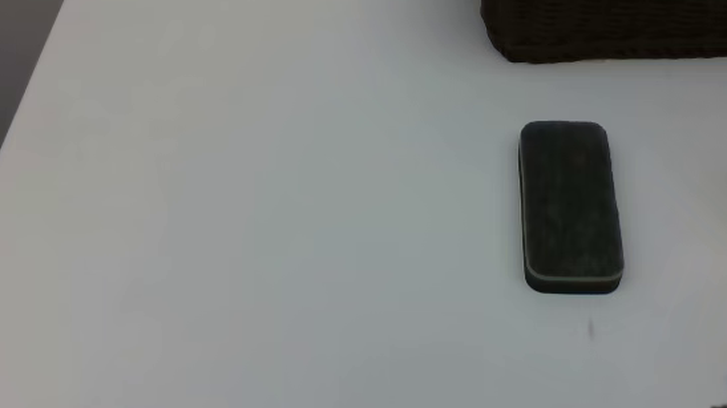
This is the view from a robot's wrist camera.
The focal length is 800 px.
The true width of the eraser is 51 mm.
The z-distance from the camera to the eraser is 431 mm.
